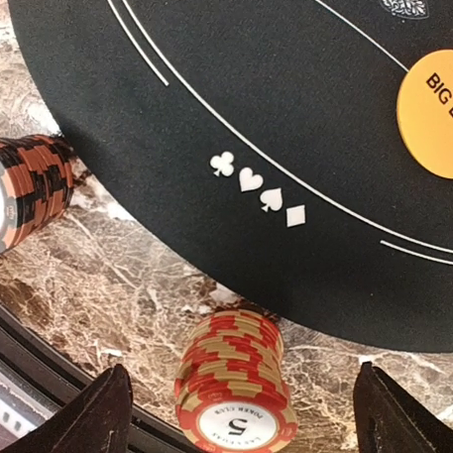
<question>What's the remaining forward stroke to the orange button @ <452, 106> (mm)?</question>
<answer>49 mm</answer>
